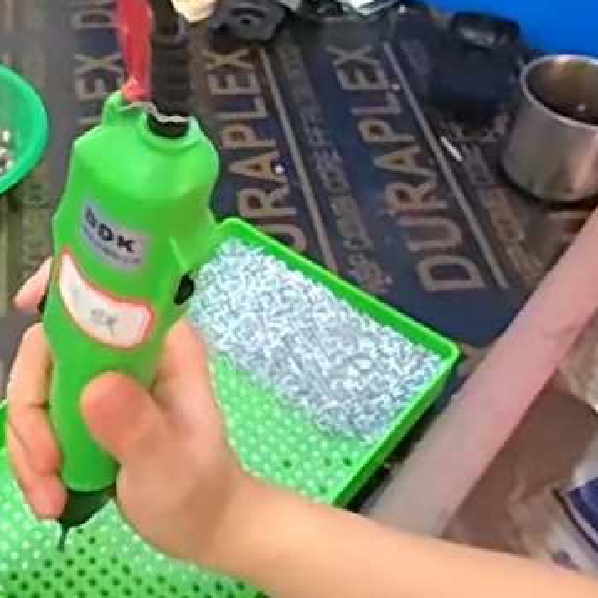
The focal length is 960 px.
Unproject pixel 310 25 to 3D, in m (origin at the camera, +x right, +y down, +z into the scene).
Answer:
(0.008, -0.218, 0.766)

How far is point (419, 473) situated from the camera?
0.50 metres

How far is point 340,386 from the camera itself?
0.50 metres

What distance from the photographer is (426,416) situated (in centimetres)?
52.8

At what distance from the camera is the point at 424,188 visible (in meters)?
0.66

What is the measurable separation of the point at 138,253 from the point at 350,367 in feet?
0.89

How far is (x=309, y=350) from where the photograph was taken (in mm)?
512

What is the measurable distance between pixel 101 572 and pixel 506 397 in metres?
0.23

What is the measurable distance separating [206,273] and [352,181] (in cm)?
15.3

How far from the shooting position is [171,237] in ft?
0.80

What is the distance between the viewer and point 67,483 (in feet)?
1.12

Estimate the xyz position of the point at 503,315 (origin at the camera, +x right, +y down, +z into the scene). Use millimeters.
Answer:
(114, 8, 581)

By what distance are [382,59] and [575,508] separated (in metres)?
0.47

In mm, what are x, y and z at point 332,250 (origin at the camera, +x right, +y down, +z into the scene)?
(19, -31, 602)

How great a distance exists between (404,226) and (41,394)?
34.1cm

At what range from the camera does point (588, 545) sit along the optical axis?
0.97 metres

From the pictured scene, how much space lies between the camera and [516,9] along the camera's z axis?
0.78 meters
